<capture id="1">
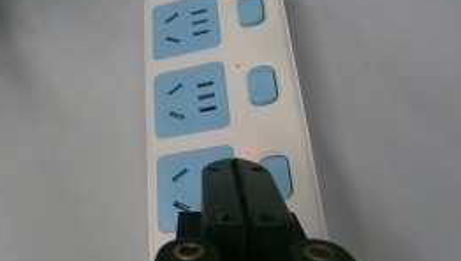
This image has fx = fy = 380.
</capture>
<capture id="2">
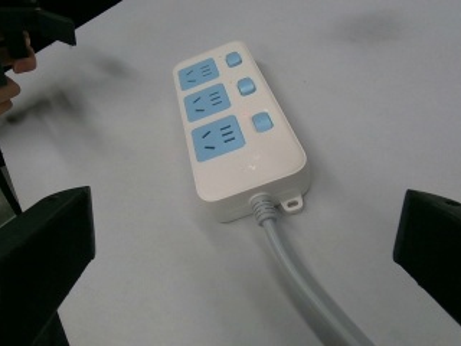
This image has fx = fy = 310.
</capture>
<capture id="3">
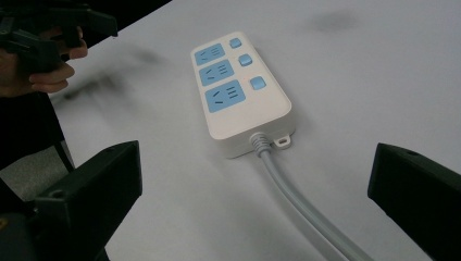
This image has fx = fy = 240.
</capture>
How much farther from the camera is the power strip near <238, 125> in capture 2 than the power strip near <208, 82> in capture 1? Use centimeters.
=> 4.1
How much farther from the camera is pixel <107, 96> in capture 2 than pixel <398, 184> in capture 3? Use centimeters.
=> 27.4
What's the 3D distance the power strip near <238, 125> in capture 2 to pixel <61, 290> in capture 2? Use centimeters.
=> 16.4
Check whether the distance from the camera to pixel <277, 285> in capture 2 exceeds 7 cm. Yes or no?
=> yes
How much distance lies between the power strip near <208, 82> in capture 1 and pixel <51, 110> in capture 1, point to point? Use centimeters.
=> 11.2
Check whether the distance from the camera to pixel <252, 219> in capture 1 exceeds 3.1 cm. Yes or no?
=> yes
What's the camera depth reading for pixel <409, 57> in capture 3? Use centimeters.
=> 21.9
